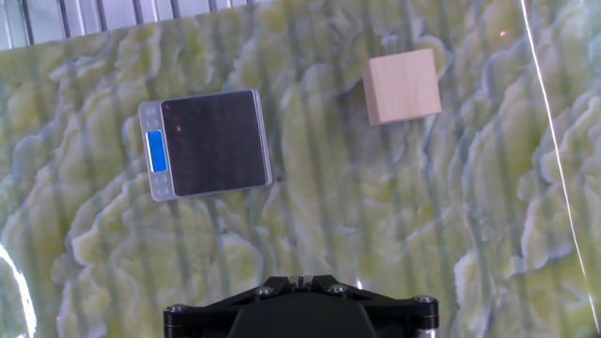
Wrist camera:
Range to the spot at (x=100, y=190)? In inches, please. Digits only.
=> 18.1
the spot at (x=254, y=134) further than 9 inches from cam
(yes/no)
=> yes
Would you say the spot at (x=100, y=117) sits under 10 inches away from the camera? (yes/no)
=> no
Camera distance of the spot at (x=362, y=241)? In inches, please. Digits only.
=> 18.3
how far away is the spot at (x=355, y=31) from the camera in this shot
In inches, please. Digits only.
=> 17.9
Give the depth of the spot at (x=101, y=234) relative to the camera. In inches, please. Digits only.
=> 18.1
